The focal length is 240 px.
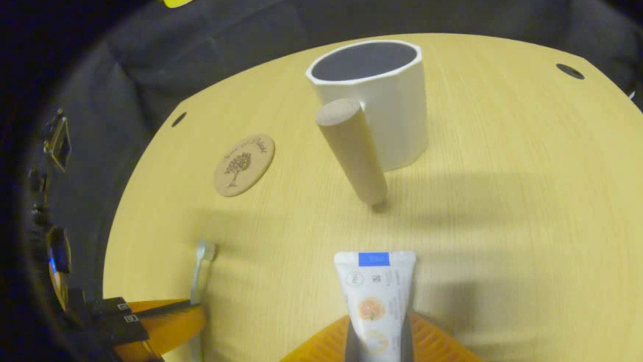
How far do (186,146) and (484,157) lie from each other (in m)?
0.467

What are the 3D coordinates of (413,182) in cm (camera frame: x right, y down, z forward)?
(7.2, 0.0, 17.6)

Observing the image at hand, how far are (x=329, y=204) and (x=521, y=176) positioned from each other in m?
0.163

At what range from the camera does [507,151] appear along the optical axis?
0.156 m

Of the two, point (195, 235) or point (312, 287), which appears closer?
point (312, 287)

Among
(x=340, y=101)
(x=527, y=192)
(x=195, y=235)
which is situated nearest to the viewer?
(x=340, y=101)

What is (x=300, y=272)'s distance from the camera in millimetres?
172

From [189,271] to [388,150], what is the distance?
25.6 centimetres

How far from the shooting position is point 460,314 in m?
0.107

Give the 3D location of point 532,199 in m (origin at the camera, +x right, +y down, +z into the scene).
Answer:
(0.156, 0.008, 0.126)

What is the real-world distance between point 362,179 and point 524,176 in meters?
0.137

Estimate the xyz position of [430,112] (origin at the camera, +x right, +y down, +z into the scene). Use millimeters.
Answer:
(105, -83, 213)

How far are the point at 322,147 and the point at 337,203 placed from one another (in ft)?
0.251

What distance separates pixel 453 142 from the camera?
18.3 centimetres

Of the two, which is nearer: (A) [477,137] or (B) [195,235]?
(A) [477,137]

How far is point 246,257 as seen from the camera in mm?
202

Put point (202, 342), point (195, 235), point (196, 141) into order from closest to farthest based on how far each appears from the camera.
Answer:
1. point (202, 342)
2. point (195, 235)
3. point (196, 141)

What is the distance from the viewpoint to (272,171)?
0.249m

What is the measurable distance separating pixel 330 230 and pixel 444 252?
0.089 metres

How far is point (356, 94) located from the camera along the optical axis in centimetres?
12.6

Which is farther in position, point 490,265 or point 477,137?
point 477,137

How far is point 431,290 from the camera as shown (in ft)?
0.409

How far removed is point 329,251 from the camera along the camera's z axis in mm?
172
